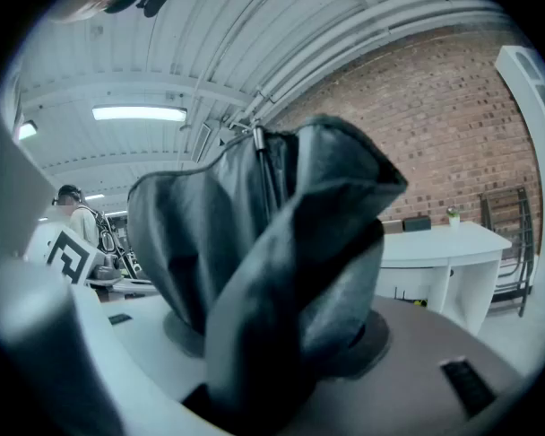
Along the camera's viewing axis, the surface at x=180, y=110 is 1.23 metres out.
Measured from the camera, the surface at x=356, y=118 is 1.00 metres away.
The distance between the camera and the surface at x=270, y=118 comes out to 1.88 metres.
